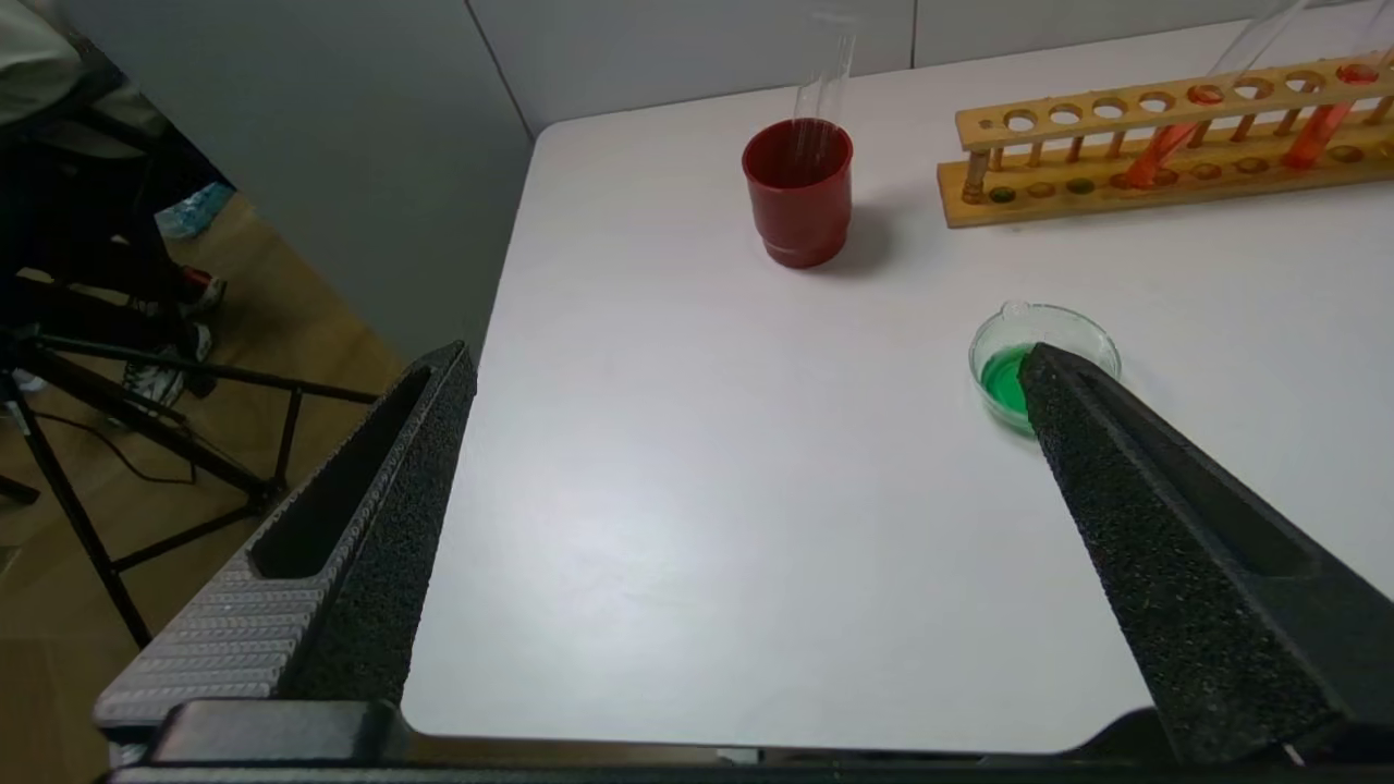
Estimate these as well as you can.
how wide the red cup at pixel <801, 194> is? Give it in m.
Approx. 0.074 m.
Need to know how long the red cup at pixel <801, 194> is before moving on. Give it in m.
Approx. 0.114 m.
What is the Euclidean distance between the red cup at pixel <801, 194> and the tripod at pixel <127, 409>? Give it in m.
Approx. 1.333 m.
